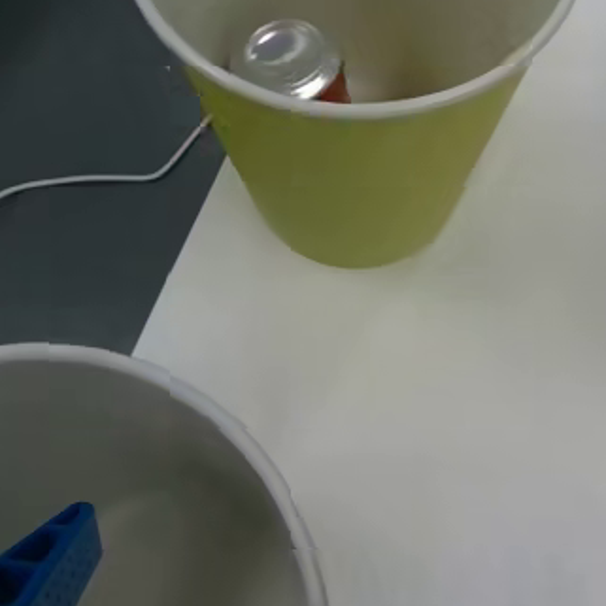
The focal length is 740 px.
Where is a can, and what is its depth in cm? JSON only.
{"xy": [291, 59], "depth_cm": 37.1}
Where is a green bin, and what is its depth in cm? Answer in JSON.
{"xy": [372, 185], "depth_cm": 37.5}
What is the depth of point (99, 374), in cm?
27.0
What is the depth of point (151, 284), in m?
1.341
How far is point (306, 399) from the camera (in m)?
0.497
